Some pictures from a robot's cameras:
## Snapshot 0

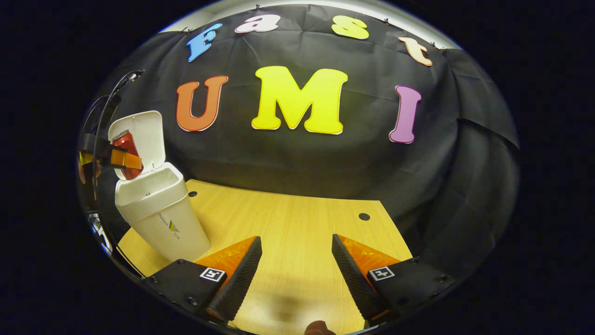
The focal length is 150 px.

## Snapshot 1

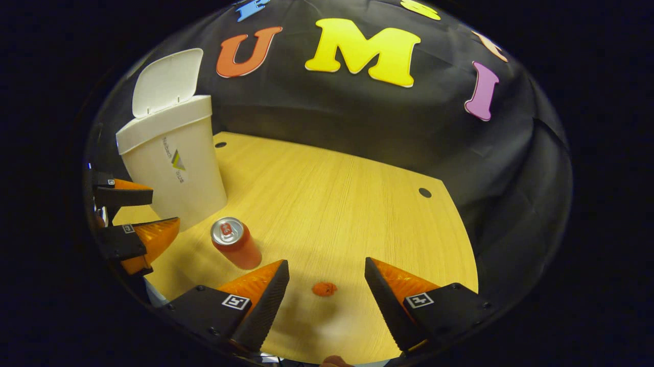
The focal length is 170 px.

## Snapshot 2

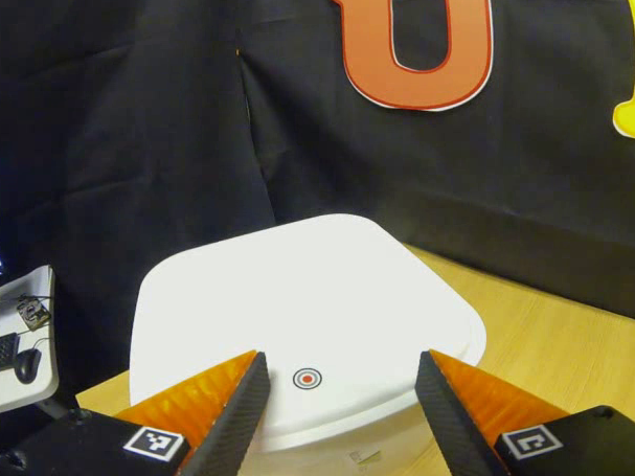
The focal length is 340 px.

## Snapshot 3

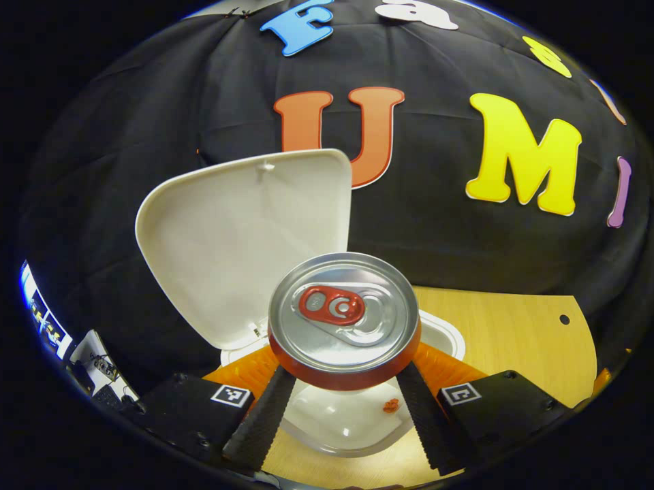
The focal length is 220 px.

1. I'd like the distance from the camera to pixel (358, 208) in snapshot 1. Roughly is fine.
393 millimetres
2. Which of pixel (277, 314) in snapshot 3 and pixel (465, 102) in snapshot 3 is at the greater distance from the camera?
Pixel (465, 102) in snapshot 3
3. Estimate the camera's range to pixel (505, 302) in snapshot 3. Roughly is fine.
467 millimetres
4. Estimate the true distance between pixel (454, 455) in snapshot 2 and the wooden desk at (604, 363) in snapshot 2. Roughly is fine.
467 millimetres
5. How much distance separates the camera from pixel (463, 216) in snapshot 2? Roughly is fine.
501 millimetres
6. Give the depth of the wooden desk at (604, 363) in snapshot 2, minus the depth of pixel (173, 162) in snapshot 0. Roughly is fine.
-276 millimetres
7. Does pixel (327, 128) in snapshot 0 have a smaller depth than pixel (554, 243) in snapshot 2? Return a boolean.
False
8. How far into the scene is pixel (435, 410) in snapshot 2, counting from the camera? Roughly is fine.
110 millimetres
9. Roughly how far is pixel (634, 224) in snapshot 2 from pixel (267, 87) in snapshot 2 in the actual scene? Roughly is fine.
730 millimetres
